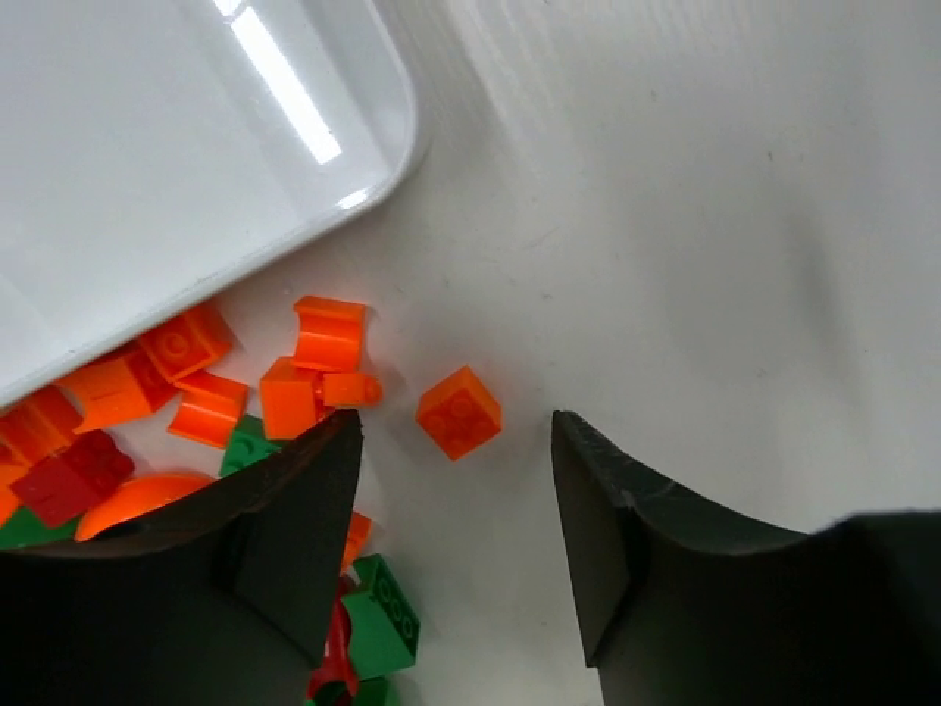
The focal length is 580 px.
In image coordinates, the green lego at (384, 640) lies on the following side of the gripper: left.
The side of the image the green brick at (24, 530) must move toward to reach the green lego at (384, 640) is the right.
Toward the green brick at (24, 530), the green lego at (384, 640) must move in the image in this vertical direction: up.
